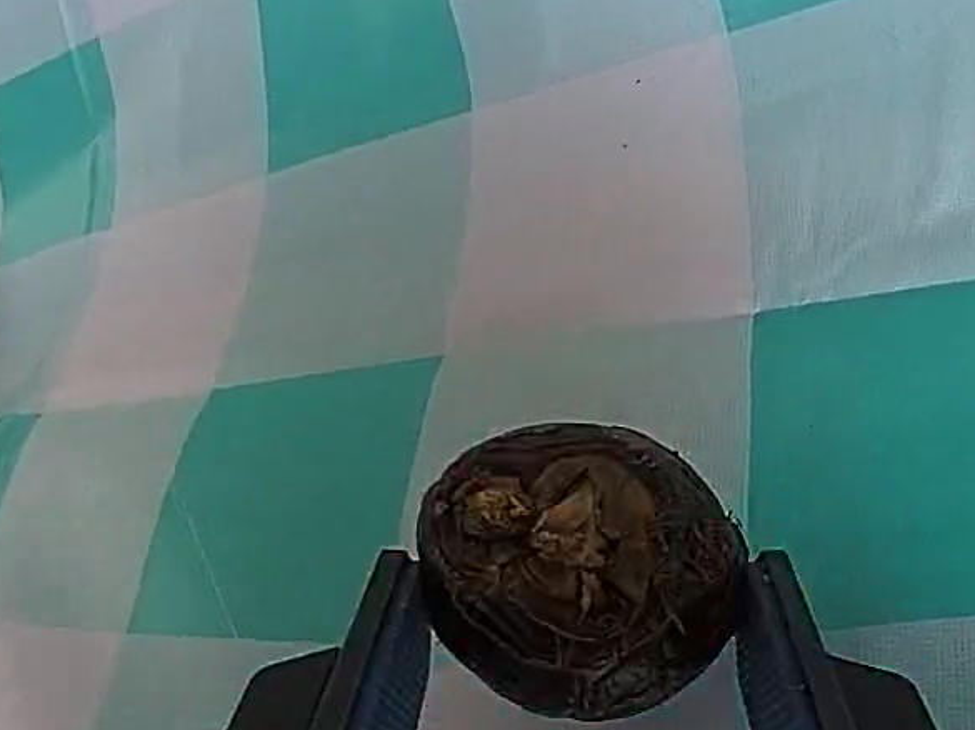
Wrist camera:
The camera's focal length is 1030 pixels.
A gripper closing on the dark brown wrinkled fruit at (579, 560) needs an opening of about 0.036 meters.
